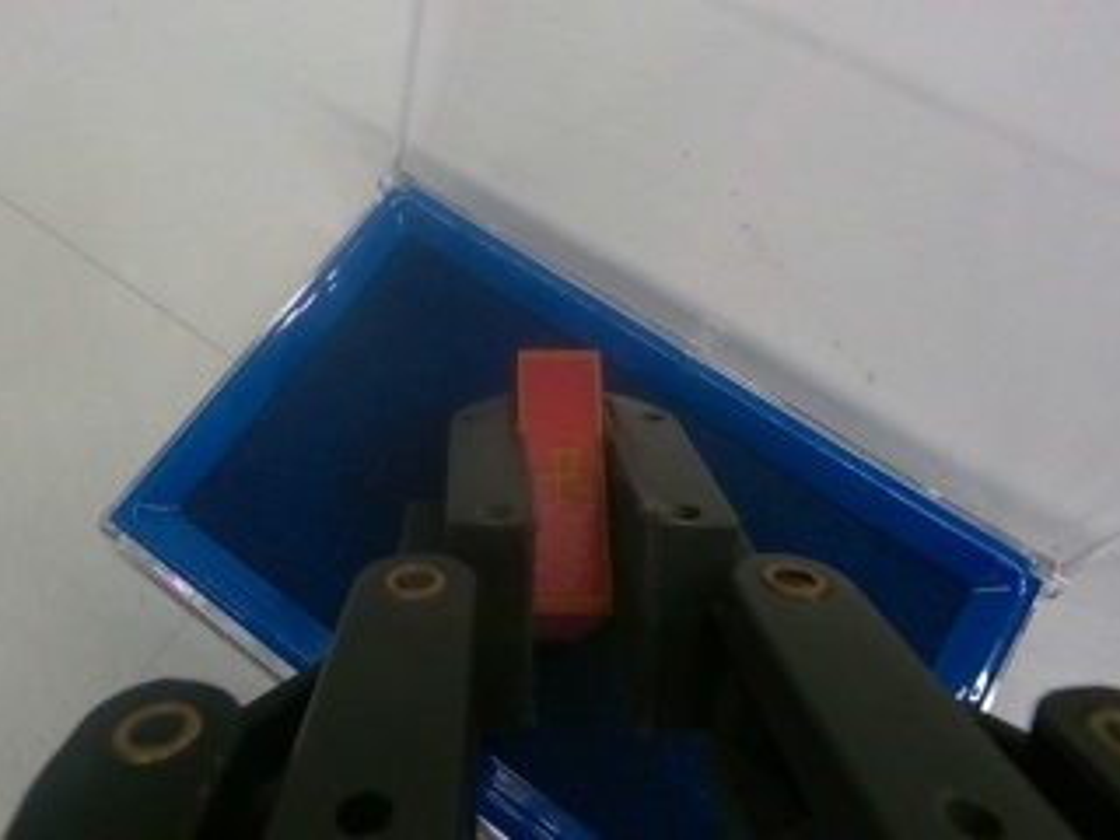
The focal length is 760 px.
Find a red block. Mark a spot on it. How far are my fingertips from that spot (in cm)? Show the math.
Where the fingertips would meet: pixel (548, 463), depth ≈ 11.2 cm
Red block: pixel (558, 376), depth ≈ 9.9 cm
Ahead = object depth - fingertip depth = 9.9 - 11.2 = -1.3 cm
Right of the fingertips ≈ 0.0 cm
Down from the fingertips ≈ -1.2 cm
Straight-line distance = sqrt(ahead^2 + right^2 + down^2) = sqrt((-1.3)^2 + 0.0^2 + (-1.2)^2) = 1.8 cm
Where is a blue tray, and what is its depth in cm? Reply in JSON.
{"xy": [264, 502], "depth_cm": 13.0}
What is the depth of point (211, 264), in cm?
16.3
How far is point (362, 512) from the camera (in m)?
0.13
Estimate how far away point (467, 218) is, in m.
0.14
